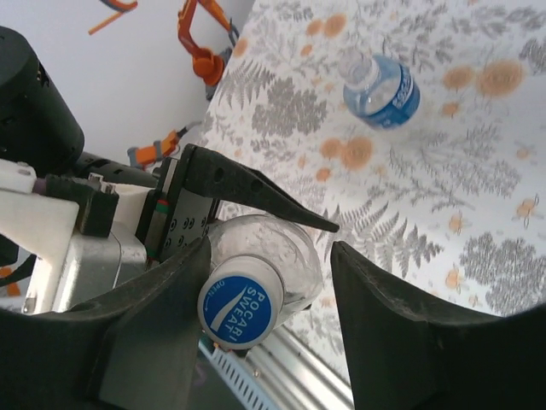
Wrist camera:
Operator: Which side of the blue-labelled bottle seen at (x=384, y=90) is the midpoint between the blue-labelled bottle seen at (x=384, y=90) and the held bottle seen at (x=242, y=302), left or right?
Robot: left
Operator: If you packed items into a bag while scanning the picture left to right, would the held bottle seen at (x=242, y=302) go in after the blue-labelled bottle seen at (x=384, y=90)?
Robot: no
